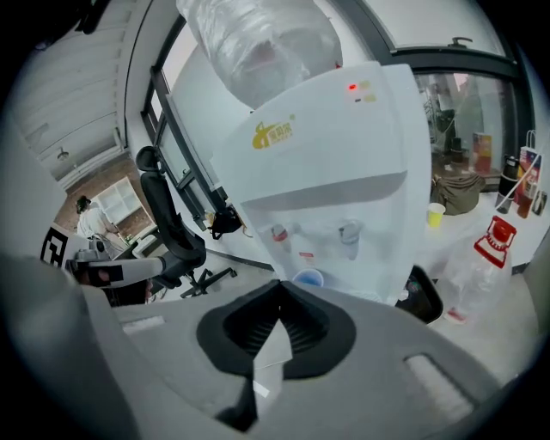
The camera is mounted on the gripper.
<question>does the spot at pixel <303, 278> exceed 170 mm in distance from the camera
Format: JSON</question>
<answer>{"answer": true}</answer>
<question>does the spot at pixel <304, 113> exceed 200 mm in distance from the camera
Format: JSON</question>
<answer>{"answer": false}</answer>
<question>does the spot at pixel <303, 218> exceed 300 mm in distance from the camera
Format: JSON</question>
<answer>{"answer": false}</answer>
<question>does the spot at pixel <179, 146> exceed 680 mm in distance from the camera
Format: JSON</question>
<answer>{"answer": true}</answer>
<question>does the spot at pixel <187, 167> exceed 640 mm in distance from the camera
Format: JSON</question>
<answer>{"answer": true}</answer>
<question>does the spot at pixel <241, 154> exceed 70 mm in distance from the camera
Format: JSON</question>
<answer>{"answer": true}</answer>
